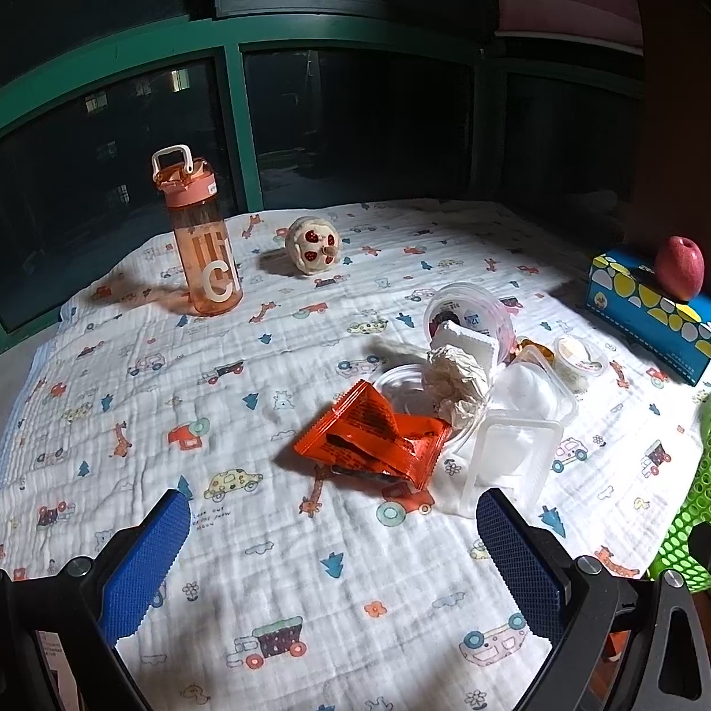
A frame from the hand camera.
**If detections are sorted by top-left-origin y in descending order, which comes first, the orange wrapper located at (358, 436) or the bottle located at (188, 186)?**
the orange wrapper

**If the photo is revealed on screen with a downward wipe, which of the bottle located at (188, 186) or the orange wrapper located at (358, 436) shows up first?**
the bottle

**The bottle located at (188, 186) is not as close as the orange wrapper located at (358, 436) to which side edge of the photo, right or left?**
right

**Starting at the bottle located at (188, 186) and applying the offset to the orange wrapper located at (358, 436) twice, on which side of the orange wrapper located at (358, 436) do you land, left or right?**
right

